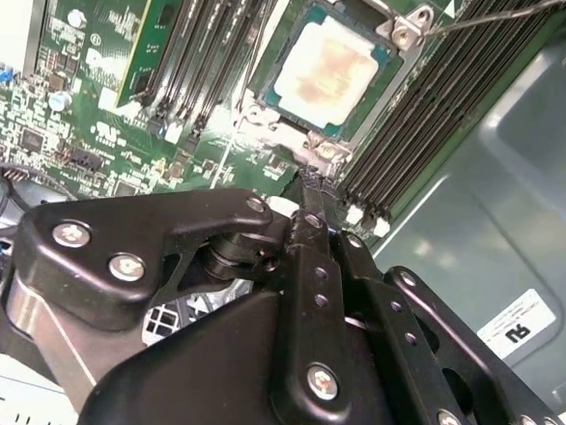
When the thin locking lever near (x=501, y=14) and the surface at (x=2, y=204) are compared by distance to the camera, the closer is the thin locking lever near (x=501, y=14).
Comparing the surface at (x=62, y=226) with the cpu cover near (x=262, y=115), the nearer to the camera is the surface at (x=62, y=226).
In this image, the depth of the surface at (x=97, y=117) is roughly 21.5 centimetres.
